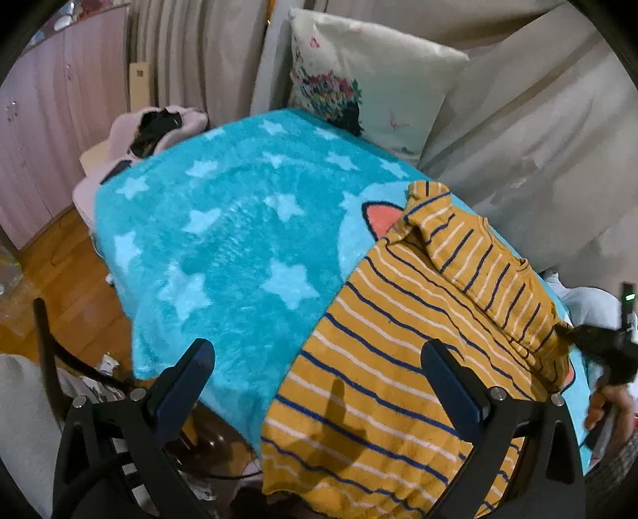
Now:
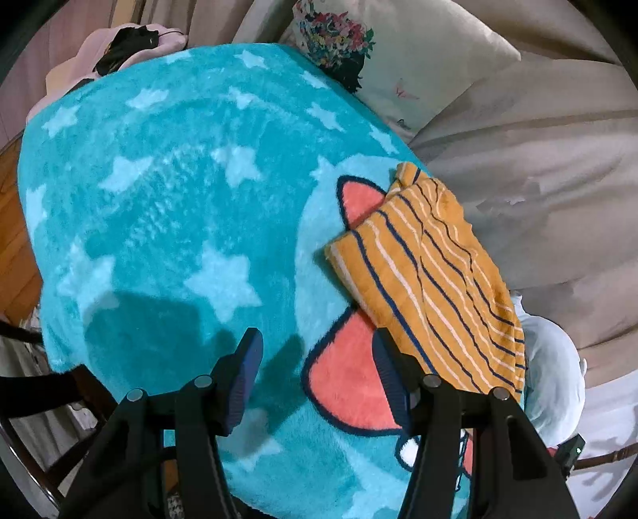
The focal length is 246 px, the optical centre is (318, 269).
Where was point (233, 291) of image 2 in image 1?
[296, 288]
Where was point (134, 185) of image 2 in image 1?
[213, 226]
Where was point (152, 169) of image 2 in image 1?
[223, 215]
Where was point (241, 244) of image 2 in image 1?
[298, 257]
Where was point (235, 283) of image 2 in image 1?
[297, 283]
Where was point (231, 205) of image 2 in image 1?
[285, 233]
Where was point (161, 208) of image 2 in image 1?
[235, 240]
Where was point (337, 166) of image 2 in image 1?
[359, 196]
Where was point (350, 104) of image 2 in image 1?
[359, 146]
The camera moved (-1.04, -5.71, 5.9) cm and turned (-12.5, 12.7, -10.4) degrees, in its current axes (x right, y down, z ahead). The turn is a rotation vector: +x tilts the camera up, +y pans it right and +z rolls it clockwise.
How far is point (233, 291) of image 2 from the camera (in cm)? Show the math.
In image 1: (296, 288)
Lens distortion: small
Without the rotation = (296, 288) rotated by (12.5, -12.7, 10.4) degrees = (240, 224)
Parallax in y = 224 - 291 = -67 px
Pixels from centre = 224 - 269 = -45 px
Depth = (focal length × move down - pixels from centre × move ahead) / parallax = (246 × (-5.71) - (-45) × 5.9) / (-67) = (-1404.66 - (-265.5)) / (-67) = -1139.16 / (-67) = 17.0 cm
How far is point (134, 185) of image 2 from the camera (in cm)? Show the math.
In image 1: (213, 226)
Lens distortion: too large to triangulate
Estimated depth ≈ 14.7 cm
